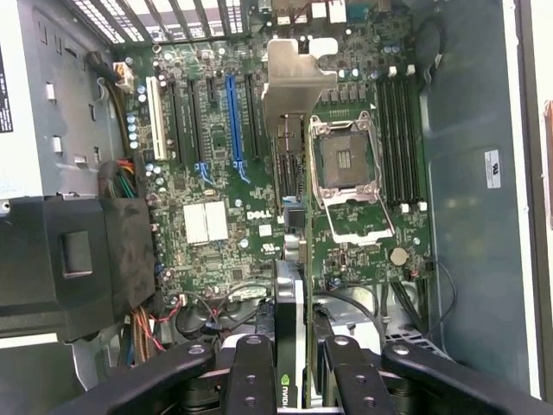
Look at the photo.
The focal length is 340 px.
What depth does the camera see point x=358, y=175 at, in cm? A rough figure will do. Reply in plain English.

In this image, the depth of point x=358, y=175 is roughly 38 cm.

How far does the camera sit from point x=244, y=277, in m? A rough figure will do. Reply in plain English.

From where the picture was taken, point x=244, y=277 is about 0.38 m away.

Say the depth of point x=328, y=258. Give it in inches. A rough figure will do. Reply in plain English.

Looking through the camera, point x=328, y=258 is about 15 in away.

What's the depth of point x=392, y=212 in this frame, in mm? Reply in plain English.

Point x=392, y=212 lies at roughly 380 mm from the camera.

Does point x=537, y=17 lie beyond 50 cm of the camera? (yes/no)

no

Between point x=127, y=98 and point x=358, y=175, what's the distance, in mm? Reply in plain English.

Between point x=127, y=98 and point x=358, y=175, the distance is 263 mm.

